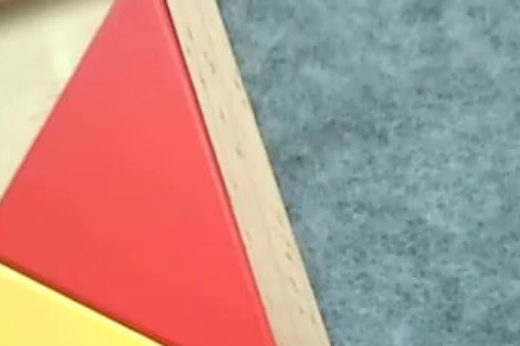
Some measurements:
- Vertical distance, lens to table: 141 mm
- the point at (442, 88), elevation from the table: 0 mm
